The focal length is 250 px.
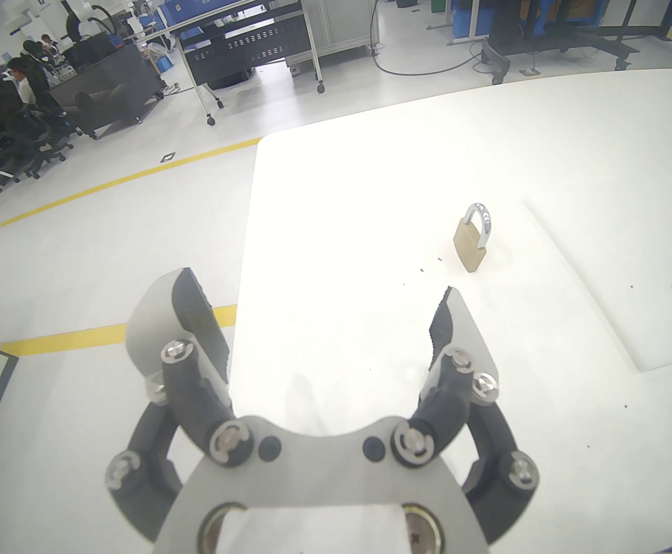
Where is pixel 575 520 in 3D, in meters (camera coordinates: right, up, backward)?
(0.167, -0.163, -0.142)

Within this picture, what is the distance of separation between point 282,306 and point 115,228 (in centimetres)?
207.6

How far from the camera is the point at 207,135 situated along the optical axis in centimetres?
224.8

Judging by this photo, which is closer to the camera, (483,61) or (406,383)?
(406,383)

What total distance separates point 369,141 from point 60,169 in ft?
13.034

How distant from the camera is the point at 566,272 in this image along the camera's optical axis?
0.228 meters

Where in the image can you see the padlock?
(471,243)

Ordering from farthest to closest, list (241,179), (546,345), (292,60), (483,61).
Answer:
(292,60) > (483,61) > (241,179) > (546,345)

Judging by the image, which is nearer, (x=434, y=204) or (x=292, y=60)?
(x=434, y=204)

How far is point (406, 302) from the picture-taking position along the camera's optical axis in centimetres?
24.6

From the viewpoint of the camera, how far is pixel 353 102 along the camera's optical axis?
205.6 centimetres

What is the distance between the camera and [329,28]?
2433 mm

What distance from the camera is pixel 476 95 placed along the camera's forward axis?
428 millimetres

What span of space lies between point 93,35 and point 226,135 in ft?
6.054

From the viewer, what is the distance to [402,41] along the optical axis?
2.688 metres

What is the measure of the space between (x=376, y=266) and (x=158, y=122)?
3574 millimetres

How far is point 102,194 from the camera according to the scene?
2.040 metres

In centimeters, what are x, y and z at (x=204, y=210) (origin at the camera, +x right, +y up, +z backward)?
(-79.0, 43.2, -161.1)
